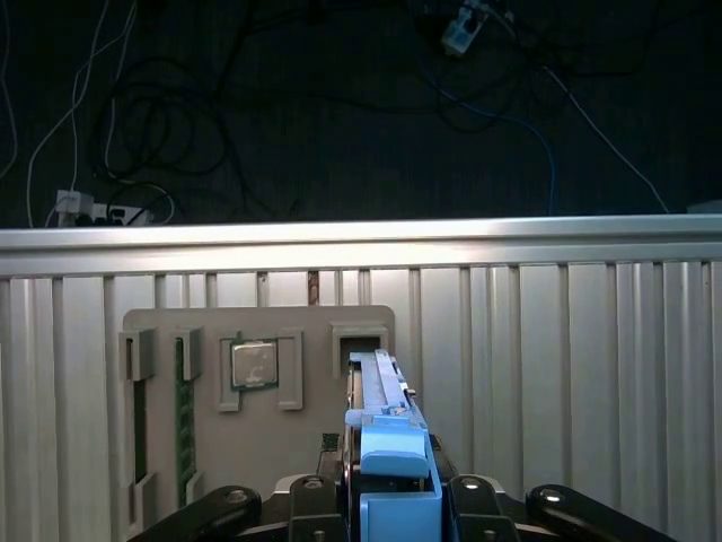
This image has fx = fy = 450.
Query: I'm checking: the memory stick at x=179, y=419 further than 20 cm from the camera?
[a] Yes
[b] No
Result: [a]
Query: I'm checking: the point at x=229, y=412 further than 10 cm from the camera?
[a] No
[b] Yes
Result: [b]
Query: I'm checking: the disk at x=385, y=411 further than 32 cm from the camera?
[a] No
[b] Yes
Result: [a]
